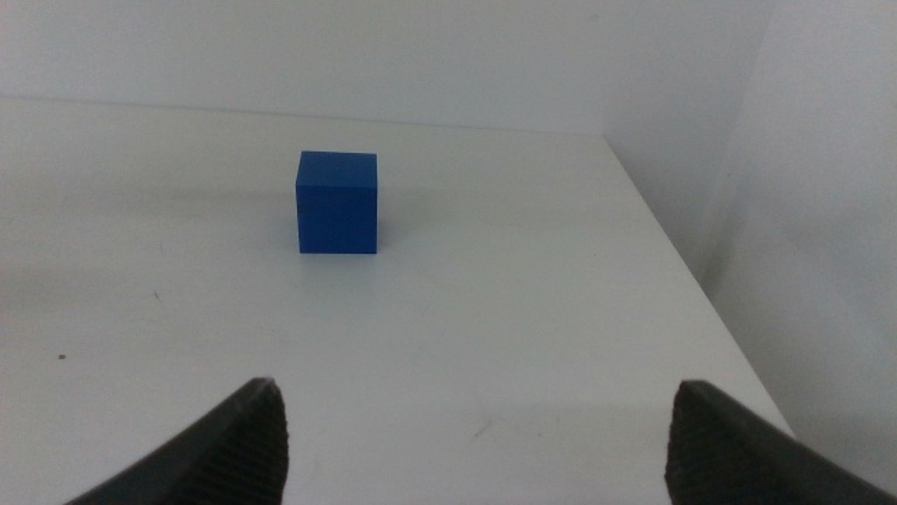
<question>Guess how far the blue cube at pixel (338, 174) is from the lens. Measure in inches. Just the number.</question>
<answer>16.6</answer>
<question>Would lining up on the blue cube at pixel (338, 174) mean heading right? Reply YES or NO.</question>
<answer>NO</answer>
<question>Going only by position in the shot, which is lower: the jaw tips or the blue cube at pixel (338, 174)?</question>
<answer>the jaw tips</answer>
